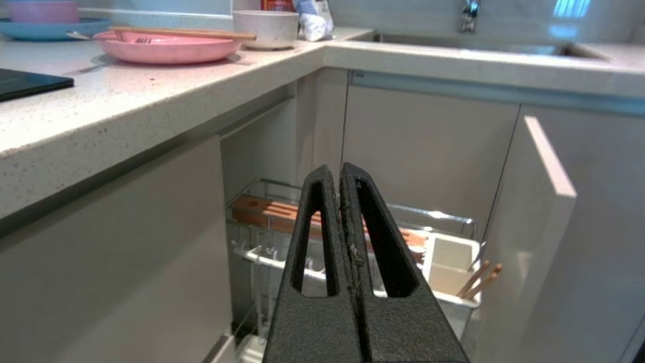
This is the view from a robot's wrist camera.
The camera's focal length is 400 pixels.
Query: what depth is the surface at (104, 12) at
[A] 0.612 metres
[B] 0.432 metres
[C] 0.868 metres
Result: [C]
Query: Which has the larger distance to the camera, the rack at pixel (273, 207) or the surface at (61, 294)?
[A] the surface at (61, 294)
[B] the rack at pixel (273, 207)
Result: [B]
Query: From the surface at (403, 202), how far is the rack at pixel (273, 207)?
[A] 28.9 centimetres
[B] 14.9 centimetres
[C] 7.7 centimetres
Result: [A]
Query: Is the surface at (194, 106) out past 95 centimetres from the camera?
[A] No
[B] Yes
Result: [A]
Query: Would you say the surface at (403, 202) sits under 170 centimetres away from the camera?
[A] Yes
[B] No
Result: [A]
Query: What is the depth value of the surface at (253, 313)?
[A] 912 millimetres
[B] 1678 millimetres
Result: [A]
